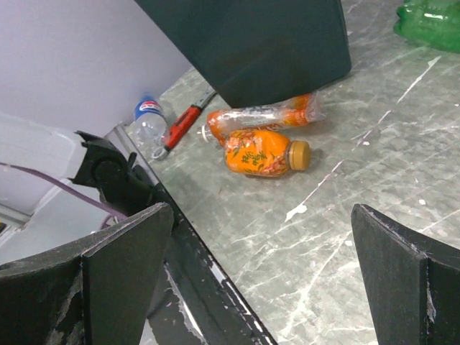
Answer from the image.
Prompt: sideways move needed to align with the green bottle at column 457, row 26?
Response: Right by 25.0 cm.

Prompt: Project the fingertip-to-short orange bottle at column 262, row 154 vector onto the approach axis: how long is it?
Response: 21.2 cm.

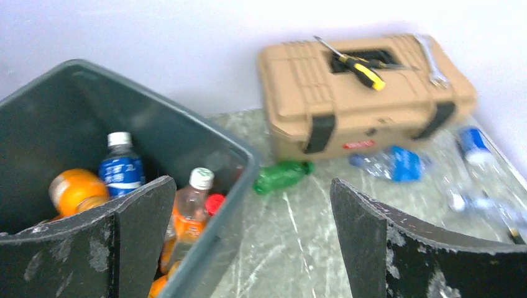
Prompt: sideways move needed to align with the white cap at column 202, row 175?
Response: Left by 8.1 cm.

Prompt: Project the fingertip-to-white cap at column 202, row 175 vector onto the approach axis: how long is it?
Response: 13.3 cm.

